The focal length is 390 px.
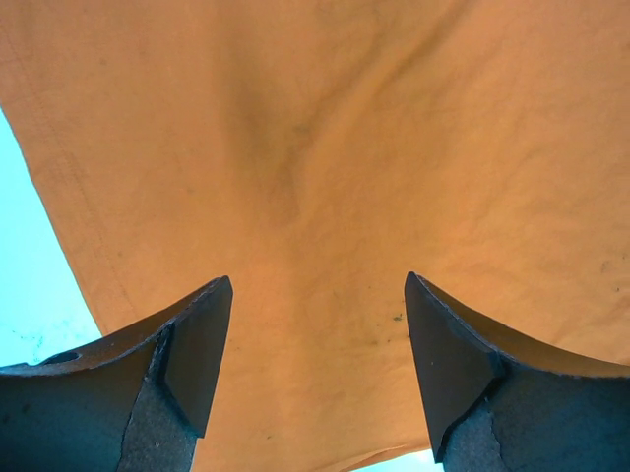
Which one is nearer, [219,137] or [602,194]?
[219,137]

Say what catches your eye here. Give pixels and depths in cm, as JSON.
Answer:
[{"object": "orange cloth", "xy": [325, 177], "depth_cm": 24.8}]

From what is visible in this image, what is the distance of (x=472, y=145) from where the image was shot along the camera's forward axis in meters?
0.251

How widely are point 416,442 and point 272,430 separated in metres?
0.123

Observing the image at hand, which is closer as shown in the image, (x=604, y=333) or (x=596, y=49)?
(x=596, y=49)

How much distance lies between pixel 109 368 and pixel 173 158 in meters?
0.192

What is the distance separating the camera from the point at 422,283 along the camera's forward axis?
13.3 centimetres

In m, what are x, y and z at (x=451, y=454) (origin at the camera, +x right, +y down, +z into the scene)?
(0.034, 0.056, 0.098)

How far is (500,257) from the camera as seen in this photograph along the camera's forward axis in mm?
277

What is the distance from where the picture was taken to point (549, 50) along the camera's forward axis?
237mm

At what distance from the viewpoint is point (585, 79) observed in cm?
24.5

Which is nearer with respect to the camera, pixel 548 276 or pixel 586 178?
pixel 586 178

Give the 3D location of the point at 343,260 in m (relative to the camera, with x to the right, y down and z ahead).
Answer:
(0.015, 0.015, 0.266)

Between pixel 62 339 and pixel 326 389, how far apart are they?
0.192 meters

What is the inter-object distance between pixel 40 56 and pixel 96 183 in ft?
0.241

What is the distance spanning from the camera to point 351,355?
0.953 ft

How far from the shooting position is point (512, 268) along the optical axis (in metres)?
0.281

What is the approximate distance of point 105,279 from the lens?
0.833 ft
